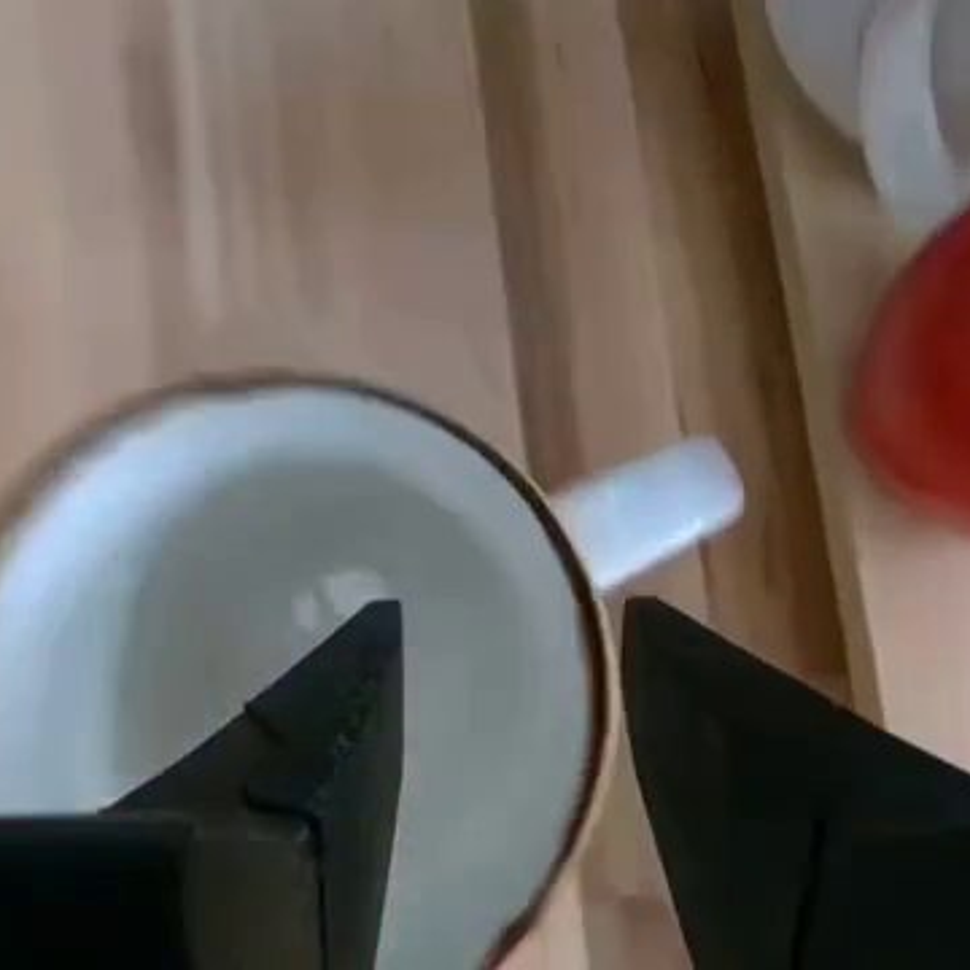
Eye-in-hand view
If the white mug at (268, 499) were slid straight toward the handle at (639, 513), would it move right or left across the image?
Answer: right
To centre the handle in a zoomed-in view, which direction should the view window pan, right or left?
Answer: right
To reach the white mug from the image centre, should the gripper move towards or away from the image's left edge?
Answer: towards
